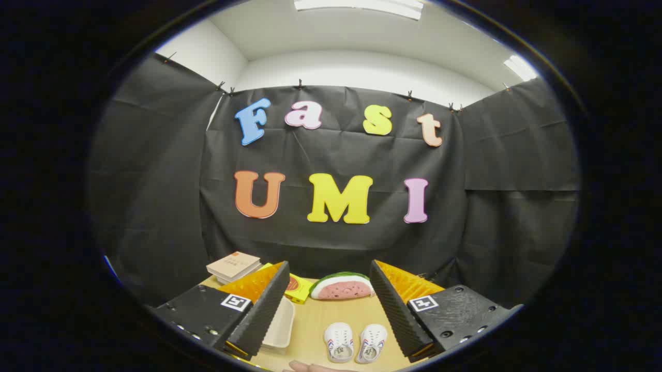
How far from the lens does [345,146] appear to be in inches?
36.15

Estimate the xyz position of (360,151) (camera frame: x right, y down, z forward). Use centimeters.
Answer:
(14.0, -24.8, 91.3)

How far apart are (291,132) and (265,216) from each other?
593 millimetres

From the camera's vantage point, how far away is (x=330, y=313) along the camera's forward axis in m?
0.48

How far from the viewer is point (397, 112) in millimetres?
932

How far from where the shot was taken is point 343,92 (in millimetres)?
942

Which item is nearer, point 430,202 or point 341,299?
point 341,299

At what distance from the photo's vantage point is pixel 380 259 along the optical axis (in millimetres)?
869

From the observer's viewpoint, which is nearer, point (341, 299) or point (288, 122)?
point (341, 299)

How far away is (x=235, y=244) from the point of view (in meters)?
0.83

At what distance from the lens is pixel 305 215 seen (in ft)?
2.92

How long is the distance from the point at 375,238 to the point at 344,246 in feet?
0.58

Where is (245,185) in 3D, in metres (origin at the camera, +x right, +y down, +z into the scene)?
(-0.542, -0.032, 0.896)

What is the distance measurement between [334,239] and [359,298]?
15.58 inches

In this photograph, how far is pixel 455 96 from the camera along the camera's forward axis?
94.5 cm

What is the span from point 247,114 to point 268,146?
0.38m

